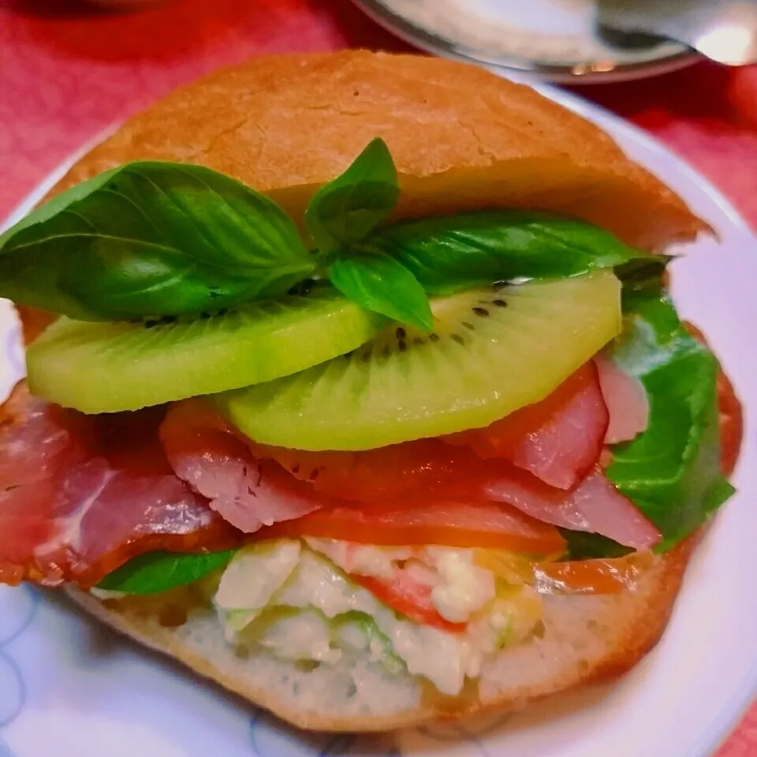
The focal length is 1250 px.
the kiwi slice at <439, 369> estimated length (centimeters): 5.3
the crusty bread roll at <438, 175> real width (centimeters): 9.4
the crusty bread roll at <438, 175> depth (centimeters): 17.1
